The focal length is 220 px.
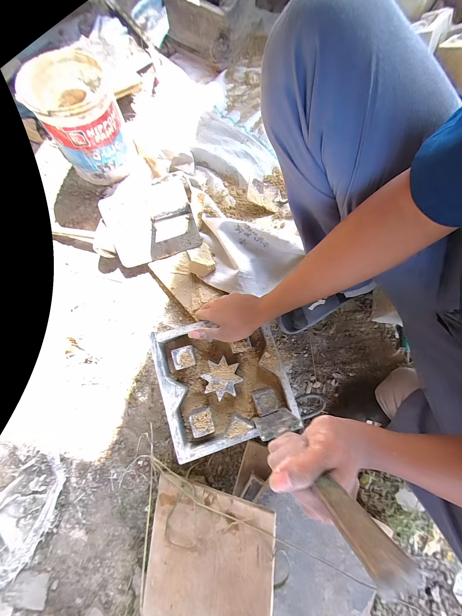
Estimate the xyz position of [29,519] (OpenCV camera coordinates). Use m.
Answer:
(-0.419, 0.440, 0.467)

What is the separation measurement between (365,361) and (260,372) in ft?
0.936

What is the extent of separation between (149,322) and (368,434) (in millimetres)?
493

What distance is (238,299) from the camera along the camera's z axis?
414 mm

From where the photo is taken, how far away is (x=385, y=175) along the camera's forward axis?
263mm

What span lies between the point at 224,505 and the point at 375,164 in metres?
0.579

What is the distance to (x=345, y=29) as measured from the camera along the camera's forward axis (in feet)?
0.609

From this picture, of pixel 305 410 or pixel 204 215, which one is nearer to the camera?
pixel 305 410

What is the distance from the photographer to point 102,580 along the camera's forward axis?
0.452 meters

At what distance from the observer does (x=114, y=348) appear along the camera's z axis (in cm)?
55.3

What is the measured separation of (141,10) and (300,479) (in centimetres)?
121.6

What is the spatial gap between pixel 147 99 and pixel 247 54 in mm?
364

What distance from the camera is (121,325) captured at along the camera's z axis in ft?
1.855

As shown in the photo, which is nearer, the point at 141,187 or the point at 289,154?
the point at 289,154

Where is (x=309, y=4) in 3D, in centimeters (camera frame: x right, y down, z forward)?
(6.5, -24.9, 18.7)

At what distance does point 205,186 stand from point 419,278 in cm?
56.1

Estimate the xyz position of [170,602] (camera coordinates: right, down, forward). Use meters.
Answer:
(-0.112, 0.543, 0.409)

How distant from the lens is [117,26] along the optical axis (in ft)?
2.254

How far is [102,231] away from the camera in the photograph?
552 mm

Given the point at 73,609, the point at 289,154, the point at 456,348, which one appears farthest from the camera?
the point at 73,609

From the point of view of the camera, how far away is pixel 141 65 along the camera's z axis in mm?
694

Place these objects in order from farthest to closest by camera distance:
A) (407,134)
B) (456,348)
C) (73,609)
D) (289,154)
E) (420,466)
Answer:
(73,609)
(456,348)
(289,154)
(407,134)
(420,466)

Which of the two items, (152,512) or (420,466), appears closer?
(420,466)
